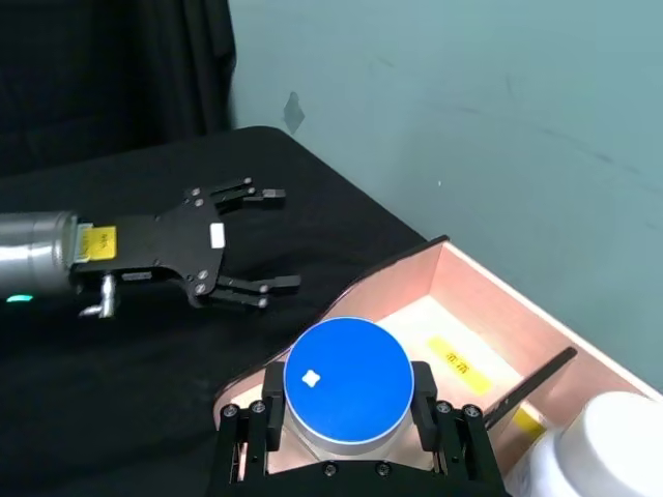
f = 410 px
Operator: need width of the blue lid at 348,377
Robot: 46 mm
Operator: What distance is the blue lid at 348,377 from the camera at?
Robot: 146 mm
